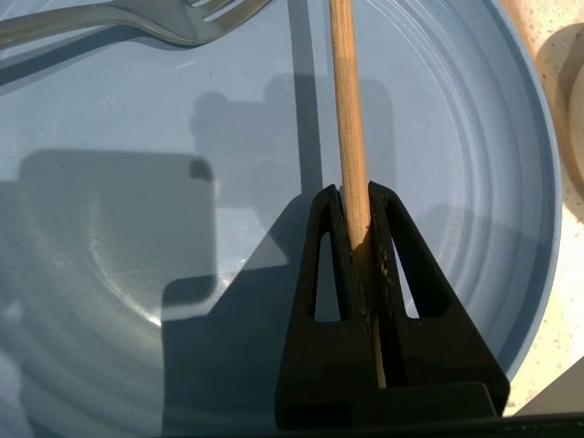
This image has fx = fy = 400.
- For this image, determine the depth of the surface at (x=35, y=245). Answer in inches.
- I'd estimate 4.3 in.
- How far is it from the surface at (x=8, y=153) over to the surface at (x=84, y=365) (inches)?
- Roughly 2.4 in.
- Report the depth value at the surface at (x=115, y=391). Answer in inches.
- I'd estimate 4.2 in.
